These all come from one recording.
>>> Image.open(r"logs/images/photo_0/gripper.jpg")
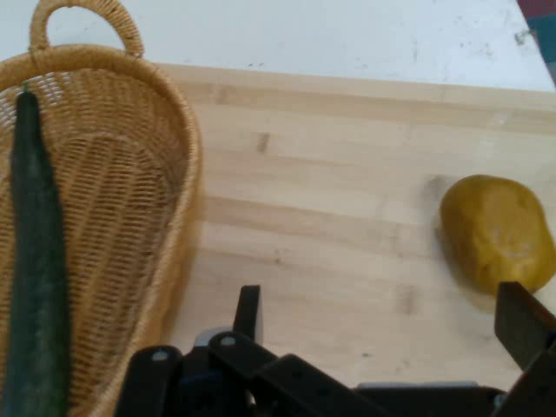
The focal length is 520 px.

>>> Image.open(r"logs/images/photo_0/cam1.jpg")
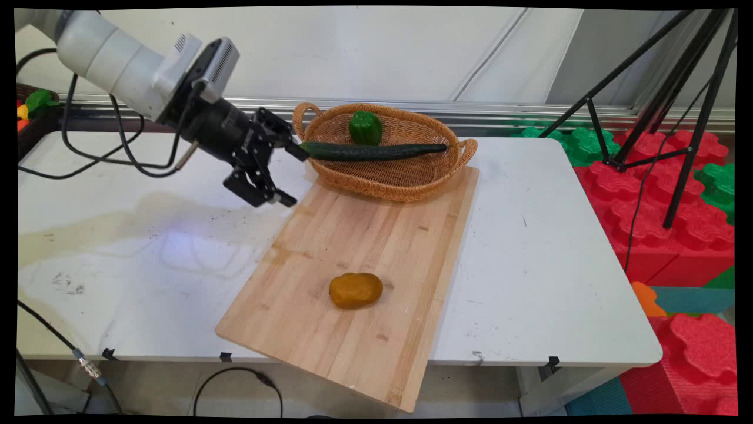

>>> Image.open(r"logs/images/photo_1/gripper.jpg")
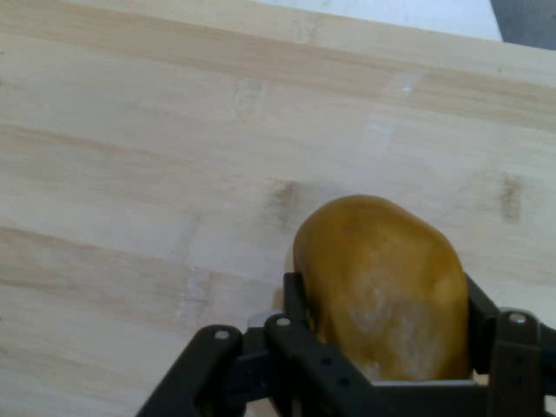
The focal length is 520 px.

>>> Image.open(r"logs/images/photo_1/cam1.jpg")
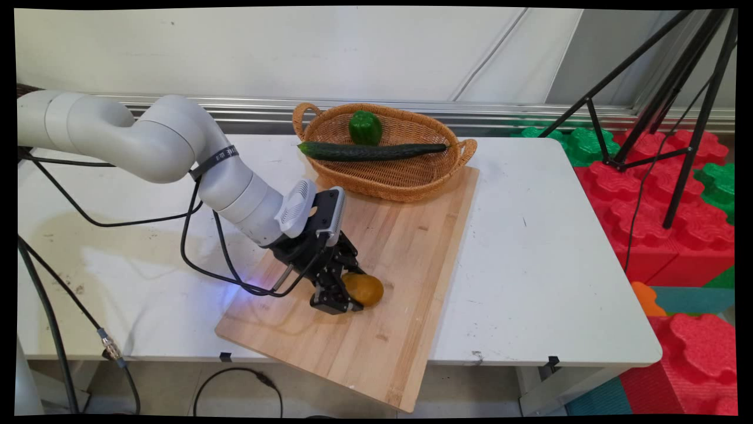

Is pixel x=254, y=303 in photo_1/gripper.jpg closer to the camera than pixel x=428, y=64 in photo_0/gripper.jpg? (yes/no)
yes

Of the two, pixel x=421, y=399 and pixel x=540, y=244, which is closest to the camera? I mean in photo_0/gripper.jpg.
pixel x=421, y=399

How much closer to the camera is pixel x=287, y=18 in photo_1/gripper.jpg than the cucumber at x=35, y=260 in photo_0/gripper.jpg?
0.102 m

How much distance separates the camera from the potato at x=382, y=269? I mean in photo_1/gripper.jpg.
about 0.158 m

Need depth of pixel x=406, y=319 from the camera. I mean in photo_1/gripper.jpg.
about 0.149 m

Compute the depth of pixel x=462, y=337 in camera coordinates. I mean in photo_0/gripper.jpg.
about 0.372 m

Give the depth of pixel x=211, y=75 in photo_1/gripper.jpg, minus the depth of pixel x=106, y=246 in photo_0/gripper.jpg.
-0.182 m

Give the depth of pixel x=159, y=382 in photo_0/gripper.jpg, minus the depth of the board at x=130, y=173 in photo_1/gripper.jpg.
-0.132 m

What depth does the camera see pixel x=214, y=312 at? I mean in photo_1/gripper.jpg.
about 0.221 m

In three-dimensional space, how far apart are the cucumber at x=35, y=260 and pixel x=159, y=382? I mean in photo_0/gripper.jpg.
about 0.294 m

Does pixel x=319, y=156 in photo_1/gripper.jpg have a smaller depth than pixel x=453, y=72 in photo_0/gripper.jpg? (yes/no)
yes

